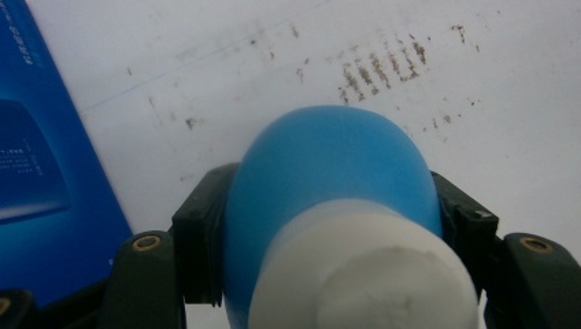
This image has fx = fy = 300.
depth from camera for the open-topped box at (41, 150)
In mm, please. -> 172 millimeters.
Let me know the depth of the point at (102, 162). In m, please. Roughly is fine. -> 0.22 meters.
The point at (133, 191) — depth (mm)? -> 226 millimeters.
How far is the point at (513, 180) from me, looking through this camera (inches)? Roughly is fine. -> 9 inches.
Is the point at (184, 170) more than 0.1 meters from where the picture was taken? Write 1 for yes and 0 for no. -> 1
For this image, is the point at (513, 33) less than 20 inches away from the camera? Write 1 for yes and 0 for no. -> 1
